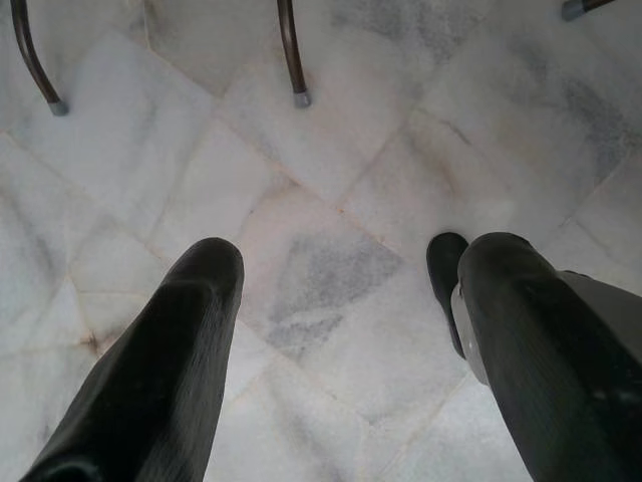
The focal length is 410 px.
How far from the surface at column 254, row 199 is the surface at column 240, row 408?
Options: 33.9 cm | 24.0 cm
33.9 cm
What's the camera depth reading for the surface at column 240, row 408?
Options: 123.6 cm | 19.9 cm | 36.6 cm | 67.2 cm
67.2 cm
Could you estimate how far the surface at column 132, row 162 is from the camera?
Options: 32.3 cm | 69.4 cm
69.4 cm
Along the viewing direction, how far away is the surface at column 504, row 101?
Options: 58.6 cm | 126.5 cm
58.6 cm
